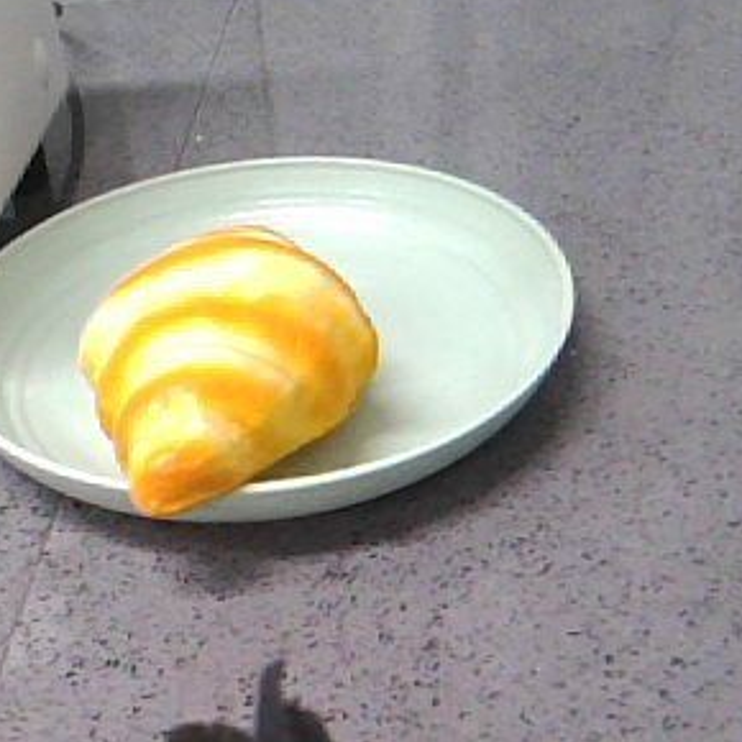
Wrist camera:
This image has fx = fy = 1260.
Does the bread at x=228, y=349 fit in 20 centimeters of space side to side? Yes.
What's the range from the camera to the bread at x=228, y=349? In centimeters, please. Depth: 32 centimeters.
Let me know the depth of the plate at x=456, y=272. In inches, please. 17 inches.
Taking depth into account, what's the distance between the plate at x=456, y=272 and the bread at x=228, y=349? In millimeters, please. Roughly 138 millimeters in a straight line.
